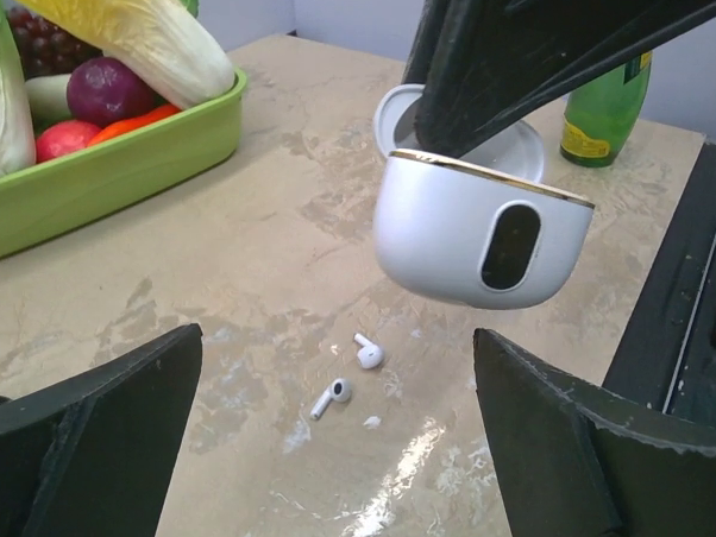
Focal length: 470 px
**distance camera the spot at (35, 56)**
Around 50.4 cm.

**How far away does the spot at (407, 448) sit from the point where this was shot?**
Around 27.7 cm.

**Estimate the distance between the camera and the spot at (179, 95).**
Around 44.7 cm.

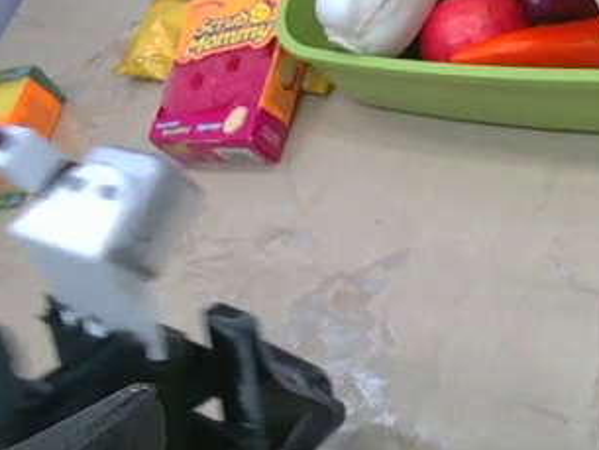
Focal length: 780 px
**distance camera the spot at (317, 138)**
Around 61.8 cm.

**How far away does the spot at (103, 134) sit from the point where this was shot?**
Around 75.2 cm.

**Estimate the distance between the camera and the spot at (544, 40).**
Around 46.4 cm.

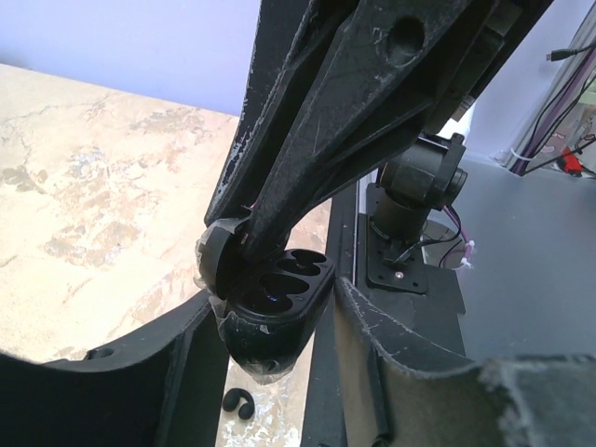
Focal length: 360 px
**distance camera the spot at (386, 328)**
Around 9.2 cm.

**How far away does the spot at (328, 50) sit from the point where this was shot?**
Around 8.5 cm.

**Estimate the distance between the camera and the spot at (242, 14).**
Around 59.0 cm.

